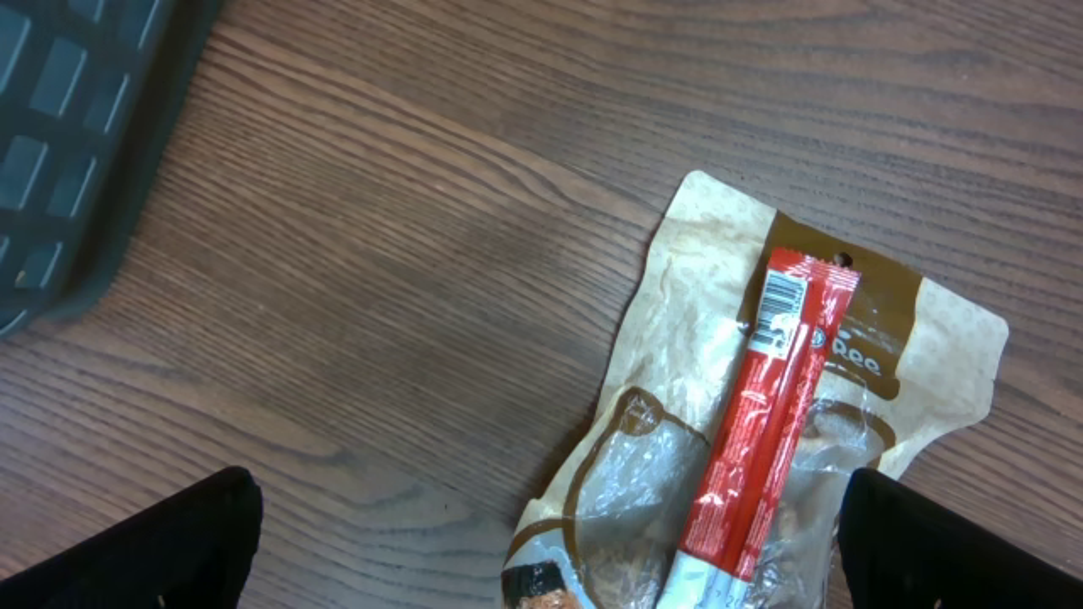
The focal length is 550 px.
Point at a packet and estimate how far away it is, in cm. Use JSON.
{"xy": [904, 389], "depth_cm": 22.0}
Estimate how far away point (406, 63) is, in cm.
26.2
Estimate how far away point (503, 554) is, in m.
0.257
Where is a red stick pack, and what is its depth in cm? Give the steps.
Position in the image: (809, 286)
Edge pixels: (721, 426), (794, 451)
Size in the image = sqrt((794 - 721)**2 + (451 - 426)**2) = 77 px
Real size ~ 2.8 cm
Distance = focal length * real size / size in the image = 550 * 2.8 / 77 = 20.0 cm
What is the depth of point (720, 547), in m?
0.210
